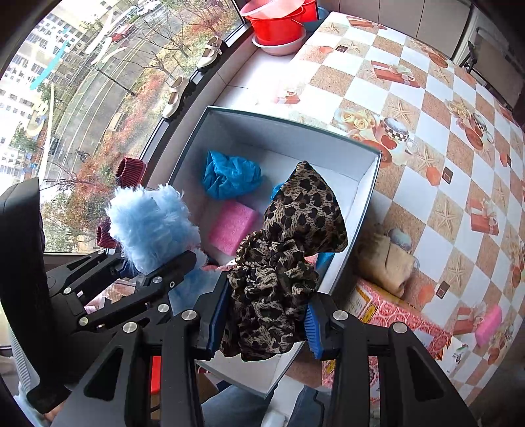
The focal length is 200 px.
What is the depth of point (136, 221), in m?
0.123
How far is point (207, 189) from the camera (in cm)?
24.1
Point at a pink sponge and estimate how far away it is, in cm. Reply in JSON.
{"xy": [233, 227], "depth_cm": 26.1}
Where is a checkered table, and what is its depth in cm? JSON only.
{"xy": [410, 99], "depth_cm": 23.0}
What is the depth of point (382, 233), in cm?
23.8
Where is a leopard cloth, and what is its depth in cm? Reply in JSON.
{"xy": [289, 250], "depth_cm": 10.7}
